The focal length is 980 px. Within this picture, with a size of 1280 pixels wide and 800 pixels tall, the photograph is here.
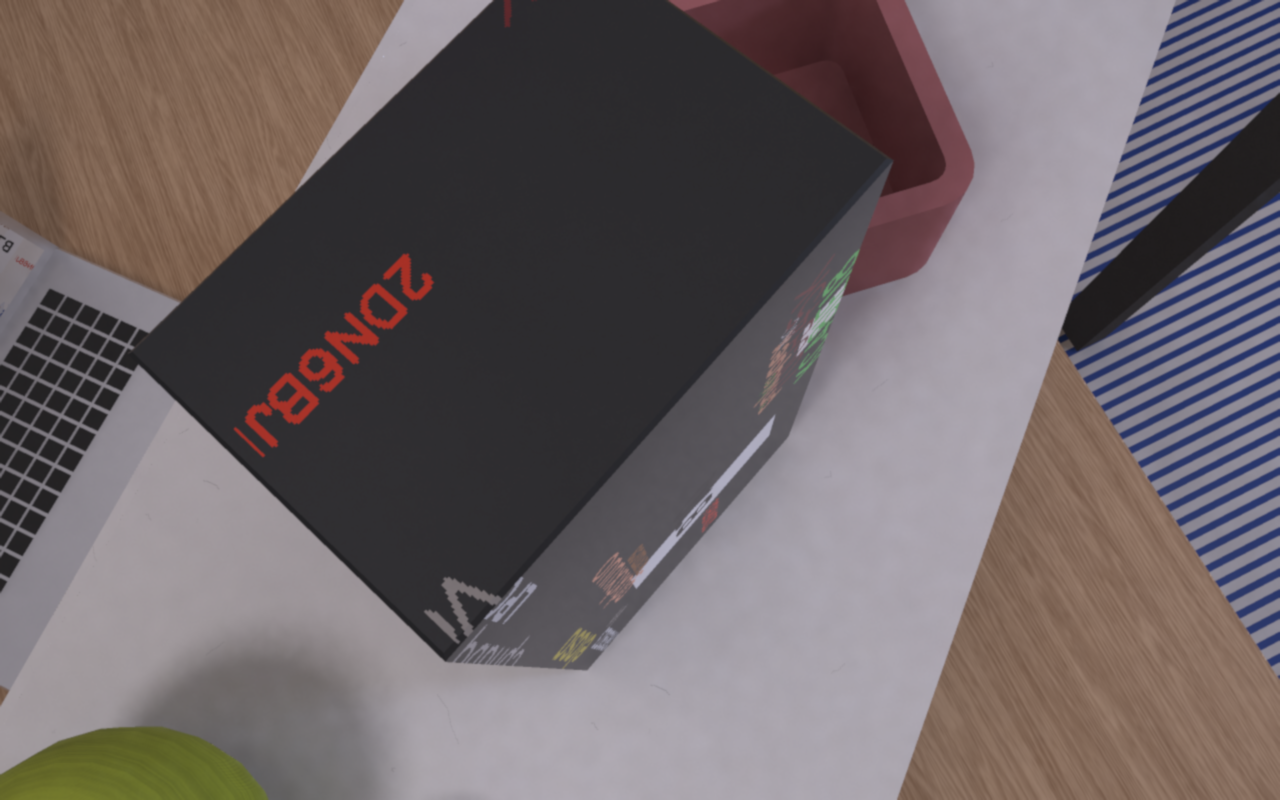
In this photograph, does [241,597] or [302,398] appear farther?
[241,597]

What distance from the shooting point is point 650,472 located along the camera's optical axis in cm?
15.6

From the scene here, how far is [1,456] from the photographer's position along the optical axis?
822 mm

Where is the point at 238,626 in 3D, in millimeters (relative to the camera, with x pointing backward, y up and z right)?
(-303, -70, -124)

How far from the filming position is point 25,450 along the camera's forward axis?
0.824m

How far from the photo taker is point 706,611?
0.297 m

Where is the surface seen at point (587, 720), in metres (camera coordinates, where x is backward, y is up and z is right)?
(-0.290, -0.094, -0.015)

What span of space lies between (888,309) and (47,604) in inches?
29.55

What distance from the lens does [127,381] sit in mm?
835

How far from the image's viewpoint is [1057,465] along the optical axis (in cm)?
78.4

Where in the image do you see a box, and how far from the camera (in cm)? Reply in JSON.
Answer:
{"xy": [533, 321], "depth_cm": 13.9}

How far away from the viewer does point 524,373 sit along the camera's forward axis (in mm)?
137

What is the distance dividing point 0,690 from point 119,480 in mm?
185

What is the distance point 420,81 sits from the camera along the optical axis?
0.495 ft

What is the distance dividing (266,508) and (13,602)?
625mm

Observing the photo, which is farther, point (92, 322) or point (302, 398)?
point (92, 322)

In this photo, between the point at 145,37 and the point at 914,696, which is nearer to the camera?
the point at 914,696

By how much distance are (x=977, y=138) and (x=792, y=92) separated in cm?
21.3
